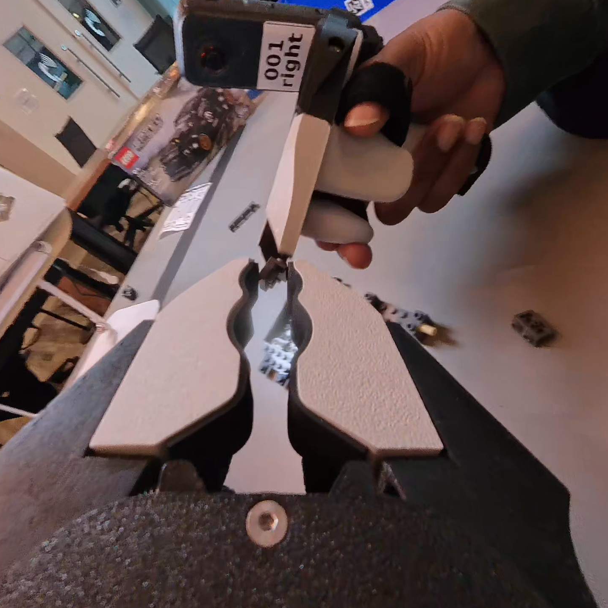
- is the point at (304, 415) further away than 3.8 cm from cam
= yep
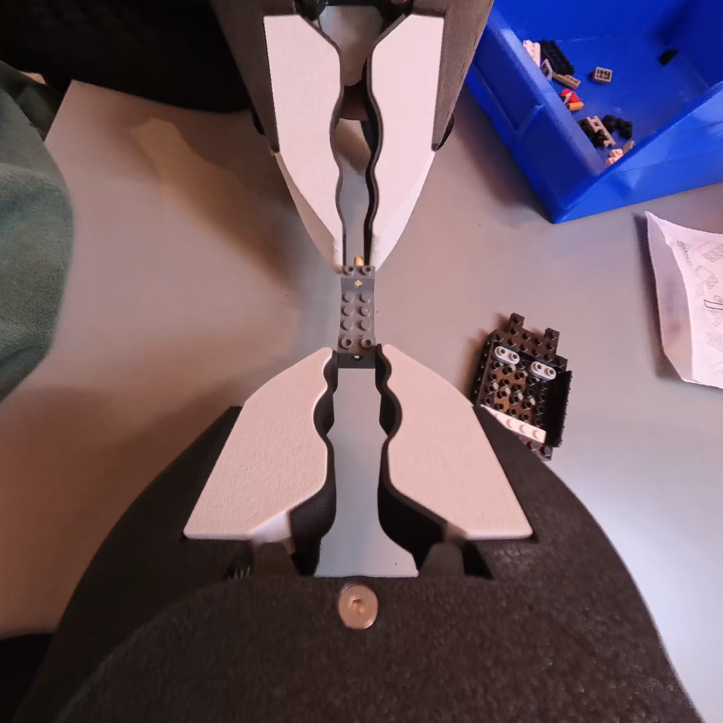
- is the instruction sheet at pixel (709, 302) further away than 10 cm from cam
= yep
